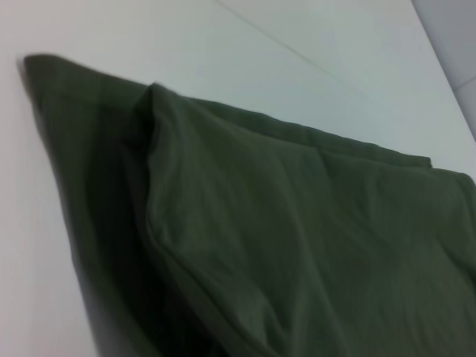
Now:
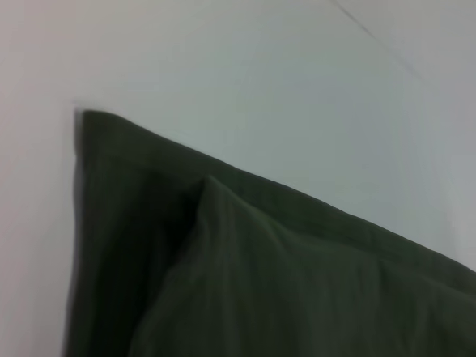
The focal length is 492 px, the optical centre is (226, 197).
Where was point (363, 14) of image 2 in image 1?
[297, 46]
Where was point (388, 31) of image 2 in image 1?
[323, 58]
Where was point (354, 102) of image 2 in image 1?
[306, 121]
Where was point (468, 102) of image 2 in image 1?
[410, 114]
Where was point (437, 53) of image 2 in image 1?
[371, 74]
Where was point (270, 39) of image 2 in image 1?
[218, 72]
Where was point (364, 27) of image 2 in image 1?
[301, 57]
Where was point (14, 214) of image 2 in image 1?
[2, 248]
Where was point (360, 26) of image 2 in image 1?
[297, 56]
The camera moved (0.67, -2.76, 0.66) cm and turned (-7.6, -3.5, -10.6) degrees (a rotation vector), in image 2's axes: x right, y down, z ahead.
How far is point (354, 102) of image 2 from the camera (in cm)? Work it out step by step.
In image 1: (306, 121)
Lens distortion: small
Corrected for the turn = (306, 121) rotated by (7.6, 3.5, 10.6) degrees = (359, 71)
Shift in y = 71 − 102 = -31 px
Pixels from centre = 71 − 197 = -126 px
Depth = (focal length × move down − pixels from centre × move ahead) ÷ shift = (492 × (-2.76) − (-126) × 0.66) ÷ (-31) = (-1357.92 − (-83.16)) ÷ (-31) = -1274.76 ÷ (-31) = 41.1 cm
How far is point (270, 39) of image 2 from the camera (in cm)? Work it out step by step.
In image 1: (218, 72)
Lens distortion: small
Corrected for the turn = (218, 72) rotated by (7.6, 3.5, 10.6) degrees = (279, 3)
Shift in y = 3 − 39 = -36 px
Pixels from centre = 3 − 197 = -194 px
Depth = (focal length × move down − pixels from centre × move ahead) ÷ shift = (492 × (-2.76) − (-194) × 0.66) ÷ (-36) = (-1357.92 − (-128.04)) ÷ (-36) = -1229.88 ÷ (-36) = 34.2 cm
